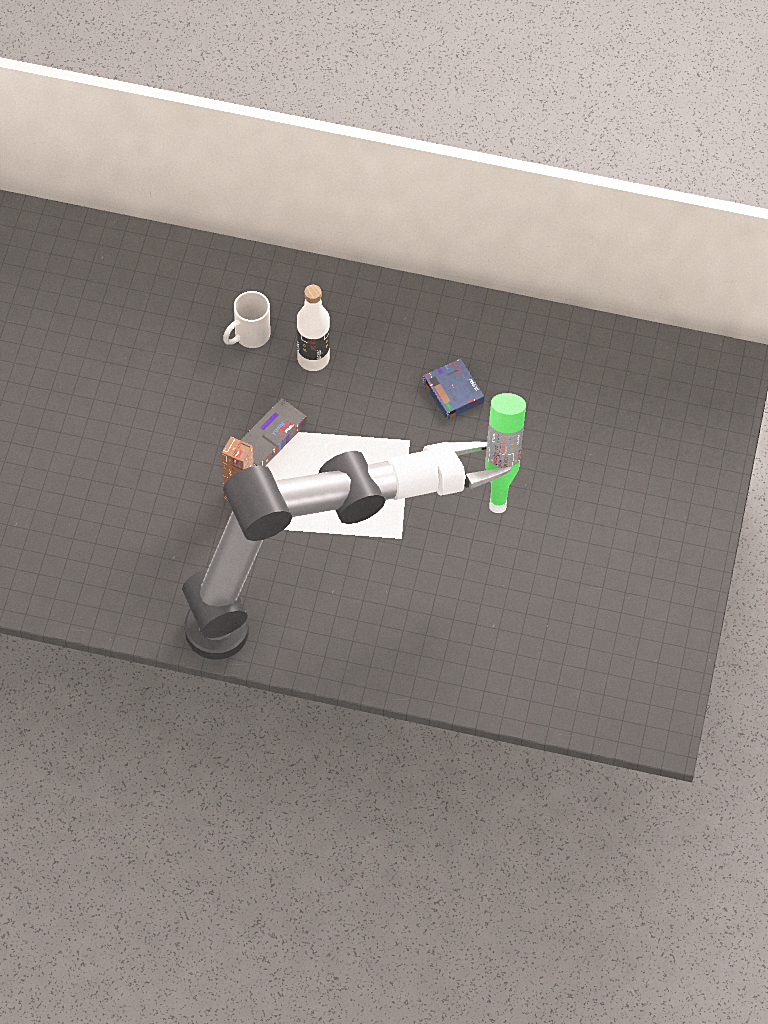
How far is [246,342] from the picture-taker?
547.8 cm

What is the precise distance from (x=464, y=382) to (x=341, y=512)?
0.574 m

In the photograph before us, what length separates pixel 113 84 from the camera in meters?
5.315

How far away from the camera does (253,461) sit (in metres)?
5.346

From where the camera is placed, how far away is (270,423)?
211.96 inches

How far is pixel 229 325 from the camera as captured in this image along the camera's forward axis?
542.0cm

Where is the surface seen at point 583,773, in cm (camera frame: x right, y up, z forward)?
(39.4, -51.7, 578.4)

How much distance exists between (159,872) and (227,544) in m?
1.000

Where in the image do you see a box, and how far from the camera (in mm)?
[453,389], 5428 mm

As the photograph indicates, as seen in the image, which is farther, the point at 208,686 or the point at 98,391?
the point at 208,686

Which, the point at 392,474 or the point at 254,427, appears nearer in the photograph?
the point at 392,474

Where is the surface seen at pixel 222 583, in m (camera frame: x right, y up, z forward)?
(-0.276, -0.122, 5.005)

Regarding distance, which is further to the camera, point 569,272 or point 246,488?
point 569,272

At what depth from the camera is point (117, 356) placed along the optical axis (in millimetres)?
5479

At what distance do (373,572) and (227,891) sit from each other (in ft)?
2.569

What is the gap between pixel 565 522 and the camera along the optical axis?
17.493ft

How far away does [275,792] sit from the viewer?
5.753 meters

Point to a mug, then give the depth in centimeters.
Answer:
(250, 320), 540.9 centimeters

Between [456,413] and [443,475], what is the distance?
431mm
